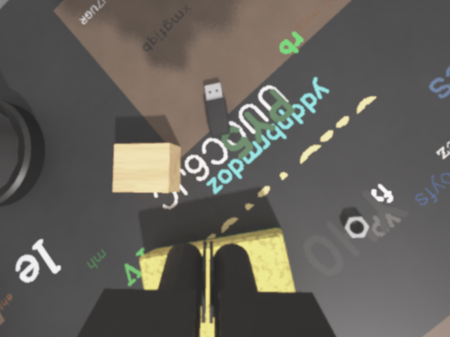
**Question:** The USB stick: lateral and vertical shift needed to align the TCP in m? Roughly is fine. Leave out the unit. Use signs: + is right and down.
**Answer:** 0.01, -0.05

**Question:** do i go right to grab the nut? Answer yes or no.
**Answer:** yes

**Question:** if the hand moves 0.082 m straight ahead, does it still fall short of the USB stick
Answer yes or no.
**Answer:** yes

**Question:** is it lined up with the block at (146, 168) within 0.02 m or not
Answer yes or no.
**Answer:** no

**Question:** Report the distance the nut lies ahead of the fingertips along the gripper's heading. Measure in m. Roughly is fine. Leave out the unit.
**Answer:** 0.10

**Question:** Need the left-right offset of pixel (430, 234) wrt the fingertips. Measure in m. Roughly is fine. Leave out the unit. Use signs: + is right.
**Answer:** 0.14

